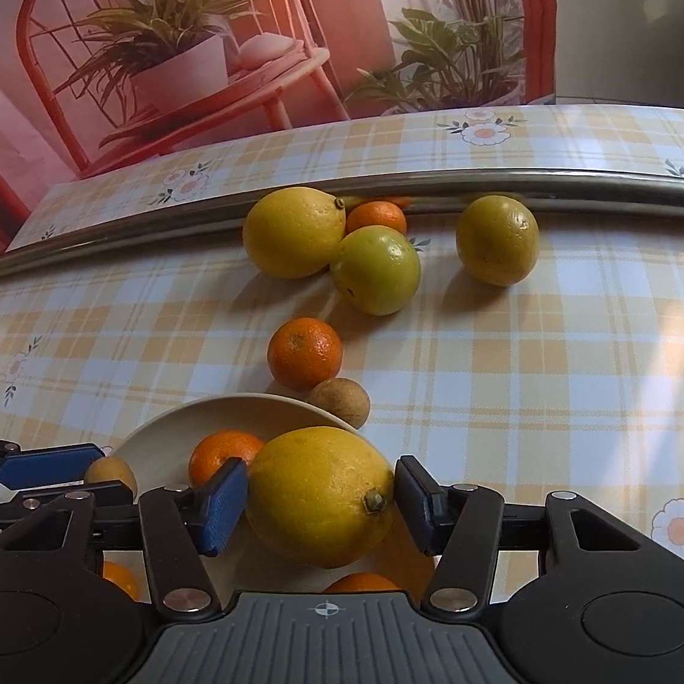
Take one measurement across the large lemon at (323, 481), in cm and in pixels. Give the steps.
Physical size ~ 4.4 cm
Opposite edges: (306, 563), (335, 428)
Size in the image = sqrt((335 - 306)**2 + (563 - 428)**2) = 138 px
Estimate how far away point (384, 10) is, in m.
0.549
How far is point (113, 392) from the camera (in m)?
0.283
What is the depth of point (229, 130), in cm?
62.0
